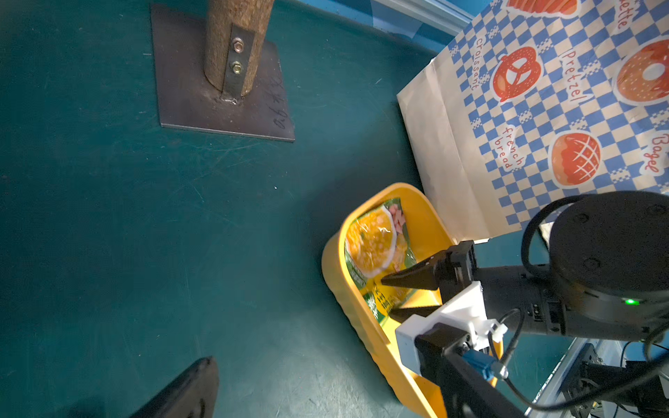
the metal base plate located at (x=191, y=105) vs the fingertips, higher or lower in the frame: higher
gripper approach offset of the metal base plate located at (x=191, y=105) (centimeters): 20.5
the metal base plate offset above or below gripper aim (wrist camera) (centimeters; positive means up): +7.8
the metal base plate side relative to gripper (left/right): left
